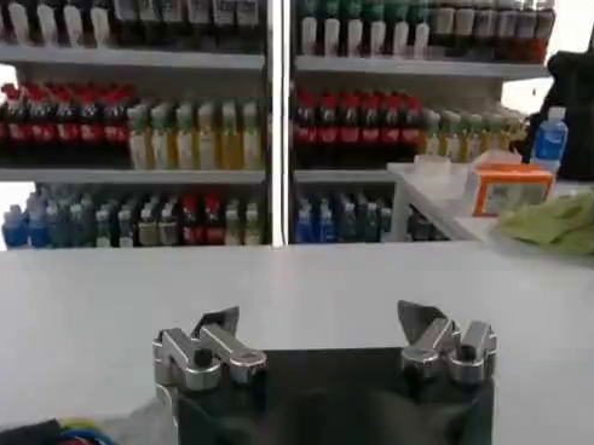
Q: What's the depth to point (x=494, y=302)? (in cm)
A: Roughly 49.5 centimeters.
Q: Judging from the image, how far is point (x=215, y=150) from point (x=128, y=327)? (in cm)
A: Looks like 96.7 centimeters.
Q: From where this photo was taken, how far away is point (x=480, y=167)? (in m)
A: That's 0.809 meters.
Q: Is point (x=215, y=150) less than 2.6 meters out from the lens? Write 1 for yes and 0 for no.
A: 1
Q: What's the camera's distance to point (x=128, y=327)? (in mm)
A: Somewhere near 435 millimeters.
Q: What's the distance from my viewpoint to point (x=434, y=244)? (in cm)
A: Around 65.8 centimeters.
